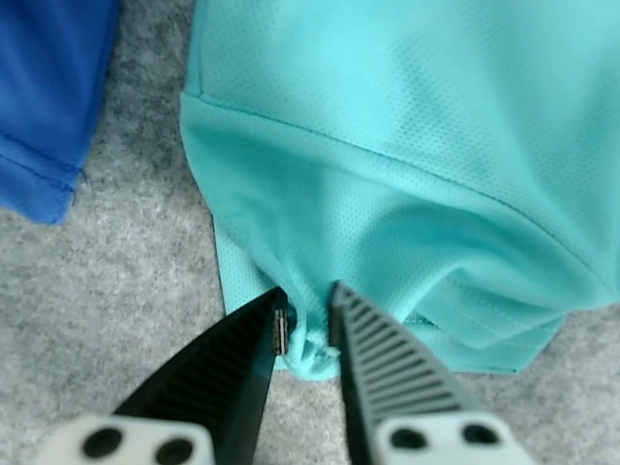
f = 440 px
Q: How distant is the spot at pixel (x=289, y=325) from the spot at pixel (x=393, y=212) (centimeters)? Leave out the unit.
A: 5
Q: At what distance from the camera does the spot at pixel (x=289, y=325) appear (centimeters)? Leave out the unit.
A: 13
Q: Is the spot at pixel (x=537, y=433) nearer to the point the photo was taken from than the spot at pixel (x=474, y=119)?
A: no
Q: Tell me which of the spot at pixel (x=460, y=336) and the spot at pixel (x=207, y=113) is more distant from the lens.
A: spot at pixel (x=460, y=336)
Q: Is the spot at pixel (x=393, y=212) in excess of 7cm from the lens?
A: yes
